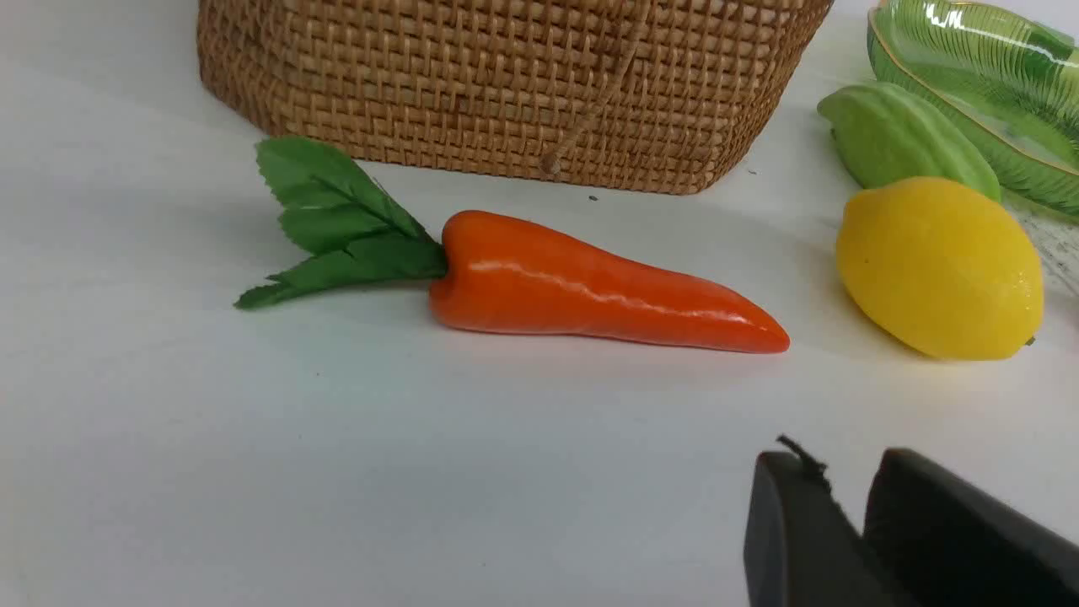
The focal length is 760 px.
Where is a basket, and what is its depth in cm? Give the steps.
Position in the image: (609, 94)
Opposite edges: (217, 96), (780, 96)
Apparent size = 780 - 217 = 563 px
Actual size: about 23.7 cm
Distance from the camera = focal length * actual size / apparent size = 760 * 23.7 / 563 = 32.0 cm
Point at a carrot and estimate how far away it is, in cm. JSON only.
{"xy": [526, 281], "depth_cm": 24.7}
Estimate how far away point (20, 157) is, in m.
0.263
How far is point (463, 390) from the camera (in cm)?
25.3
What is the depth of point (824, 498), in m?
0.100
